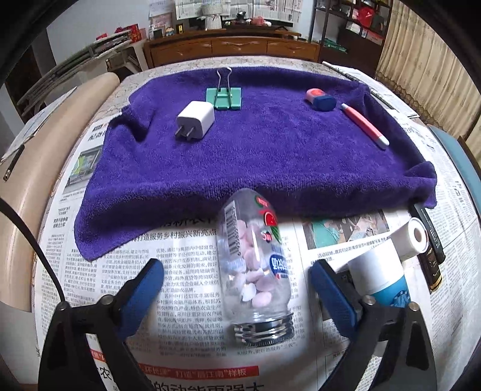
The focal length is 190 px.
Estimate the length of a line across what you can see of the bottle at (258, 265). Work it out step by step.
Real span ≈ 3.4 cm
Edge pixels: (219, 271), (286, 262)
Apparent span = sqrt((286 - 219)^2 + (271 - 262)^2) = 68 px
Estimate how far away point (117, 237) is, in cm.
11.6
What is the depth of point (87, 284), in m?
0.10
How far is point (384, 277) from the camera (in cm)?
7.3
